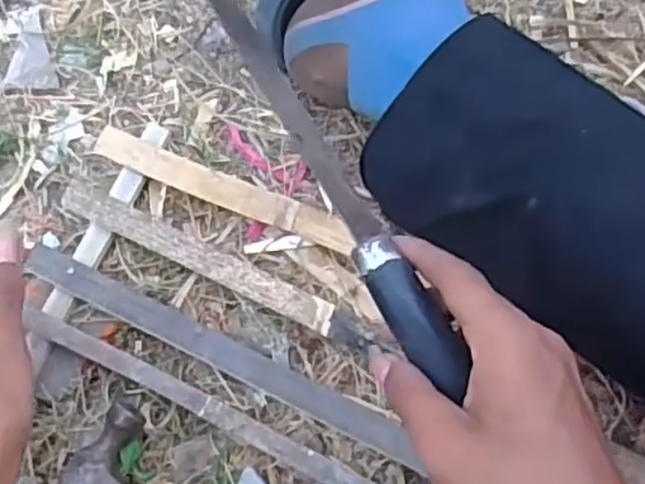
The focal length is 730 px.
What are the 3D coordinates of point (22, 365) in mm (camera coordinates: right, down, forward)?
(-148, 60, 358)

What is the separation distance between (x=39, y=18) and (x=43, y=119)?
91 mm

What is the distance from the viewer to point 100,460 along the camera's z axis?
0.44 metres

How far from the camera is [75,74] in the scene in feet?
1.77

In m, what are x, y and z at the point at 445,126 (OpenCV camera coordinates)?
(0.071, -0.068, 0.424)

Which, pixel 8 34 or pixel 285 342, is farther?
pixel 8 34

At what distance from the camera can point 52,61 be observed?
0.54 m

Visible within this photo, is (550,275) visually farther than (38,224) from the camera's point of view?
No

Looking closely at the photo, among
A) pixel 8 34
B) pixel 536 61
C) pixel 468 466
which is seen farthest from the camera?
pixel 8 34

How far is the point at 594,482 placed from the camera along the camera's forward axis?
0.26 m

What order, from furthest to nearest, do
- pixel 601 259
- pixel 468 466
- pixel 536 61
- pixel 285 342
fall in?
pixel 285 342
pixel 536 61
pixel 601 259
pixel 468 466

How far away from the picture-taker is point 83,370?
467 millimetres

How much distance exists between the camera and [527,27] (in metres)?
0.54

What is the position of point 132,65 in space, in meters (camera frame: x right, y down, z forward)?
(-0.143, -0.134, 0.540)

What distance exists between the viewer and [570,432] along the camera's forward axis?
0.27 metres

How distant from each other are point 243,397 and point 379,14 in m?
0.26

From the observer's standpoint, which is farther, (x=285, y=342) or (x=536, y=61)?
(x=285, y=342)

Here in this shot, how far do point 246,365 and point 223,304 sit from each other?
0.05 metres

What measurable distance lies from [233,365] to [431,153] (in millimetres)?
181

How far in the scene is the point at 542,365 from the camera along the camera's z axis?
27.8 cm

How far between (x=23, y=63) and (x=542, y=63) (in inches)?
14.74

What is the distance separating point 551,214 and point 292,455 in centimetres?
21.2

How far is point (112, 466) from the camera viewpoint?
17.38 inches
